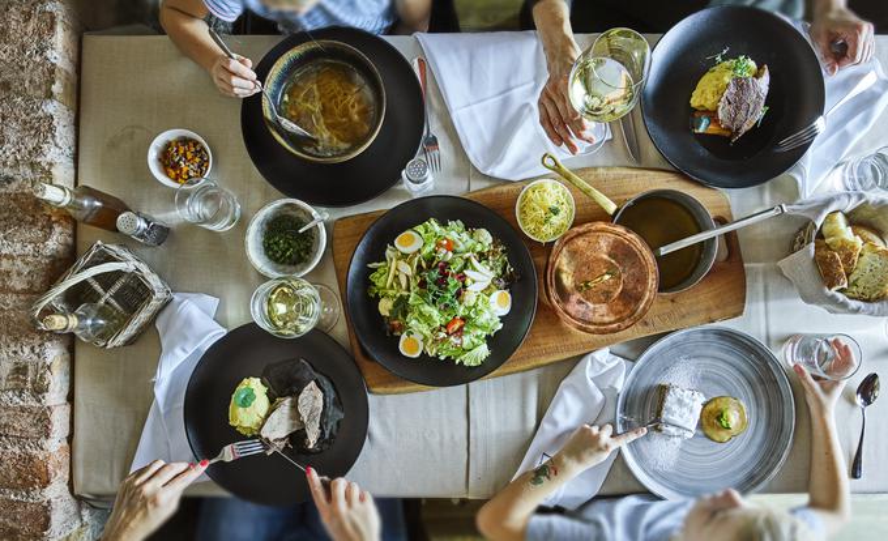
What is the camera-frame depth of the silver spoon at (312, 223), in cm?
122.1
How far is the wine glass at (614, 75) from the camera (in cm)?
122.1
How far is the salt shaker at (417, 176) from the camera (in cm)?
124.0
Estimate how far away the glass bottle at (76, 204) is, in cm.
120.7
